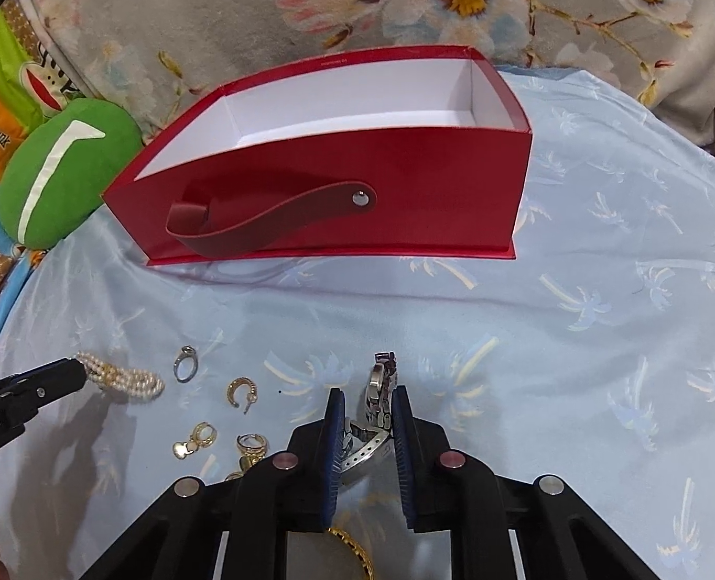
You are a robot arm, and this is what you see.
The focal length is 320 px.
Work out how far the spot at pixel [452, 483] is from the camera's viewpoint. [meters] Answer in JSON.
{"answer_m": 0.065}
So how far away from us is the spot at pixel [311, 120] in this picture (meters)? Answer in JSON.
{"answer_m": 0.388}
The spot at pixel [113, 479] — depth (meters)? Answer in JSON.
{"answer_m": 0.140}
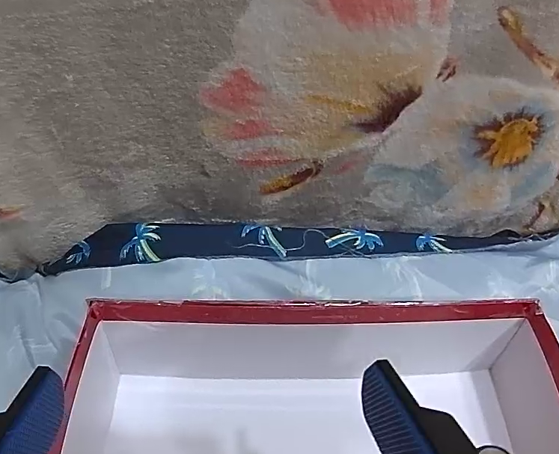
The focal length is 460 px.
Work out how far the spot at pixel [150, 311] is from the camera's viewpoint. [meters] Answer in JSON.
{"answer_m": 0.290}
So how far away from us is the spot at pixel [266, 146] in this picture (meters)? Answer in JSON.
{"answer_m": 0.355}
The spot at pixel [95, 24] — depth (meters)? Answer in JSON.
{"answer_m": 0.257}
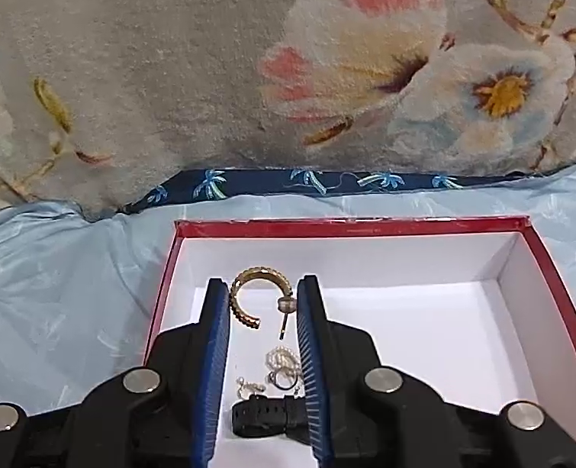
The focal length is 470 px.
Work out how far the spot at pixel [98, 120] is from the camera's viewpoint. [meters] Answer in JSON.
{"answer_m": 0.449}
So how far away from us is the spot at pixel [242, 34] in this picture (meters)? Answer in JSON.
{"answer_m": 0.387}
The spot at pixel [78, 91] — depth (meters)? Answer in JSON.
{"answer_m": 0.420}
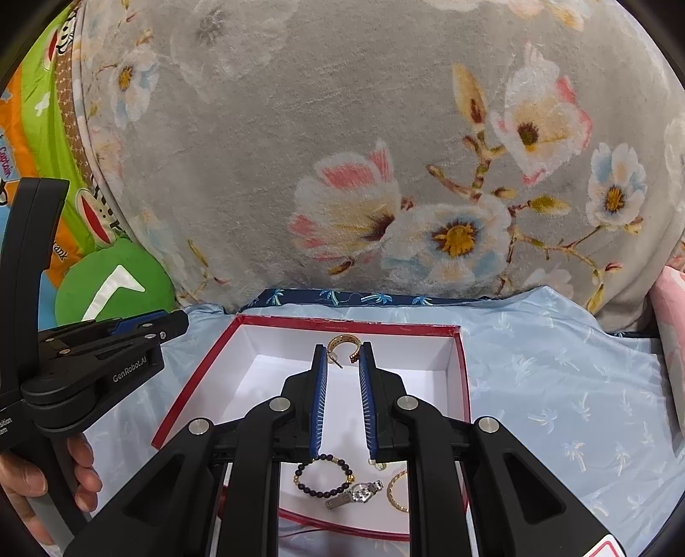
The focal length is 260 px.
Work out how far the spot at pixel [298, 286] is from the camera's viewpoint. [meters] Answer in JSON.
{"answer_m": 0.513}
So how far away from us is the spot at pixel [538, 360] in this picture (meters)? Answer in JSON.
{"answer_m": 0.322}
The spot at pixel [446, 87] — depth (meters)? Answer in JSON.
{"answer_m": 0.234}
